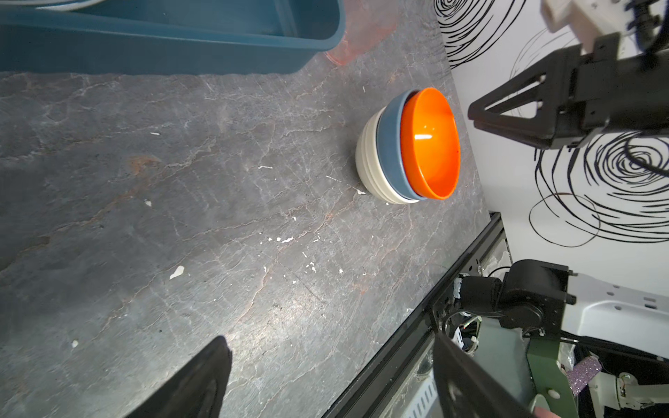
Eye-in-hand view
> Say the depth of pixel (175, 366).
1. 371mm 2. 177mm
2
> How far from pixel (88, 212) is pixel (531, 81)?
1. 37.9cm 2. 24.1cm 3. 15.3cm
1
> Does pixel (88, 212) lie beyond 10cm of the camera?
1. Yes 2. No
1
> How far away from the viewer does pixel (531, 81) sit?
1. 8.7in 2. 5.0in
1
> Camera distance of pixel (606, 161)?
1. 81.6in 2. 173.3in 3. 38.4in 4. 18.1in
4
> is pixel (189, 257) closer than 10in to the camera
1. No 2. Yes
2
